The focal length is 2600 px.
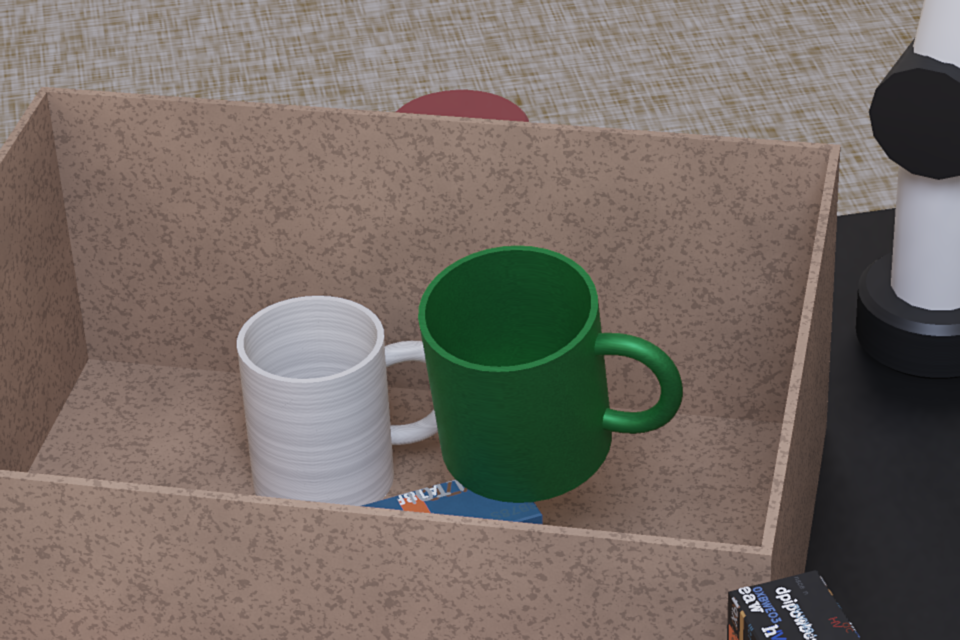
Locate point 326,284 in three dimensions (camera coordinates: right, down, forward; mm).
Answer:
(-79, -18, 1340)

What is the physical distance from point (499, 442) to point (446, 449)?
40 millimetres

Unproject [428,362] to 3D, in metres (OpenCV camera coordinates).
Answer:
(-0.023, 0.019, 1.141)

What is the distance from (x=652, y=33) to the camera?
352.7cm

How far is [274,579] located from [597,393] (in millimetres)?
180

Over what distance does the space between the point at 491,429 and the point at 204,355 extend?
0.956ft

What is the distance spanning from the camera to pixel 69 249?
1.357 m

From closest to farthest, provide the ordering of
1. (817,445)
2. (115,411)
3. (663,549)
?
(663,549), (817,445), (115,411)

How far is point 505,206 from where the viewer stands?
1289mm

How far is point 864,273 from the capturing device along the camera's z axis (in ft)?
4.550

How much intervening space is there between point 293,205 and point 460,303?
171 mm

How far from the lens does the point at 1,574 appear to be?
108.7cm

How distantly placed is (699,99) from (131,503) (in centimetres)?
239.9

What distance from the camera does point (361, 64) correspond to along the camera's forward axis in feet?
11.448

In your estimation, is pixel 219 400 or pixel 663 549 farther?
pixel 219 400

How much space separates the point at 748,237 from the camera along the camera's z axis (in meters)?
1.271

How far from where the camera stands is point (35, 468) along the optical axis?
1.326 metres

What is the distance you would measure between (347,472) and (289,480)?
29 millimetres

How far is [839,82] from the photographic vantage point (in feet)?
11.167

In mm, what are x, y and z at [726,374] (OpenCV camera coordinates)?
(125, 28, 1322)

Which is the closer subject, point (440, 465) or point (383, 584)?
point (383, 584)

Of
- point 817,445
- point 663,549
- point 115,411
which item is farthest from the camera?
point 115,411
